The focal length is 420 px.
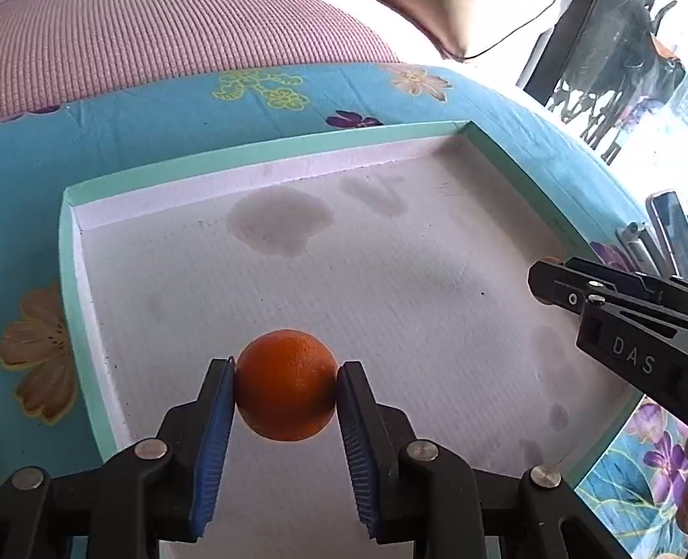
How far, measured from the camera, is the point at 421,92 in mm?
375

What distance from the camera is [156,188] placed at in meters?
0.20

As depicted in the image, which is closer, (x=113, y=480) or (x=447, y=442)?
(x=113, y=480)

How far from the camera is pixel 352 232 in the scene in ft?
0.78

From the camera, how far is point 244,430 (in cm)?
15.7

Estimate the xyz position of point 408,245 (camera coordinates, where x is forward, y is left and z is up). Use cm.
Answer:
(24.2, -3.8, 2.0)

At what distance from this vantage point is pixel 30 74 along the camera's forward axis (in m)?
0.26

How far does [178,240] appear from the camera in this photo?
7.90 inches

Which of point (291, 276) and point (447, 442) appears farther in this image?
point (291, 276)

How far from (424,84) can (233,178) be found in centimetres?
26.3

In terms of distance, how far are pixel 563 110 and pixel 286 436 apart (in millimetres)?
1408

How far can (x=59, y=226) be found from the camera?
0.15m

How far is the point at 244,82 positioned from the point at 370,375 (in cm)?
25.7

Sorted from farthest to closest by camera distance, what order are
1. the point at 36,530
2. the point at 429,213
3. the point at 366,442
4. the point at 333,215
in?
the point at 429,213 → the point at 333,215 → the point at 366,442 → the point at 36,530

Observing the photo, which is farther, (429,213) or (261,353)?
(429,213)

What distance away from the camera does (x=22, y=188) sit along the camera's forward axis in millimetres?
192

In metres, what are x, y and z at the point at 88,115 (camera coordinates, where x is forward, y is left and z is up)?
(0.242, 0.182, 0.120)

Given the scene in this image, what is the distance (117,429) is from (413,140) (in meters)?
0.26

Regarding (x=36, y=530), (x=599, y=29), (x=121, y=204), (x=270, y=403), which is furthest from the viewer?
(x=599, y=29)

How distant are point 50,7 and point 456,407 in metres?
0.59

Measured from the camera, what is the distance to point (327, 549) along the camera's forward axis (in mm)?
138

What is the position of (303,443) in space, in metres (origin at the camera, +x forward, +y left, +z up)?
(0.161, 0.015, -0.068)

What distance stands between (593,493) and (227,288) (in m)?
0.23
